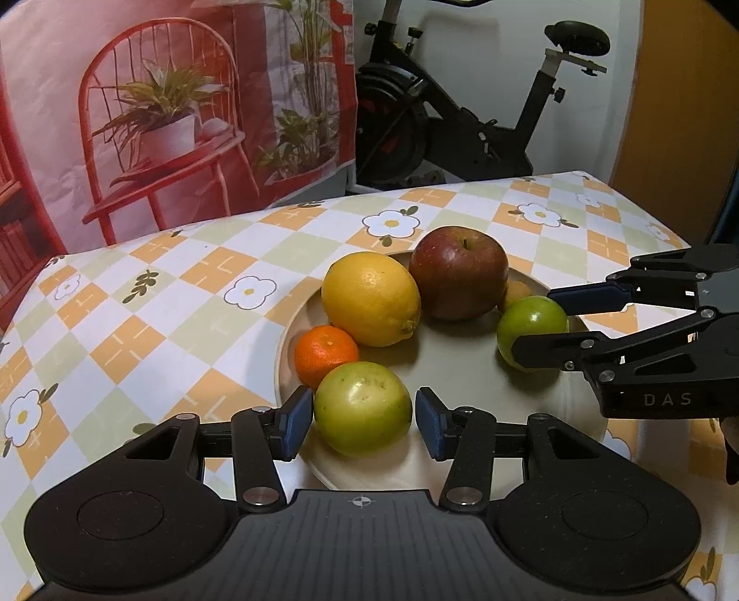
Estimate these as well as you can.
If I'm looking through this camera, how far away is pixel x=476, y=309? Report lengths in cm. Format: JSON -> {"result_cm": 21.2}
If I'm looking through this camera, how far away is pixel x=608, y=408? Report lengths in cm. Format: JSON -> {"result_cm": 11.0}
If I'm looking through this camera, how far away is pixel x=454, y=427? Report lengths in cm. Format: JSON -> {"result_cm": 10.6}
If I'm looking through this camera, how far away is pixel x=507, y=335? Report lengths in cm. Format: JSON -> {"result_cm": 18.6}
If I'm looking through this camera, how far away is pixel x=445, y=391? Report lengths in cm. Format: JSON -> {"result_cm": 19.5}
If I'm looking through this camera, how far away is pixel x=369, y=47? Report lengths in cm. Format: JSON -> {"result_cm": 99.8}
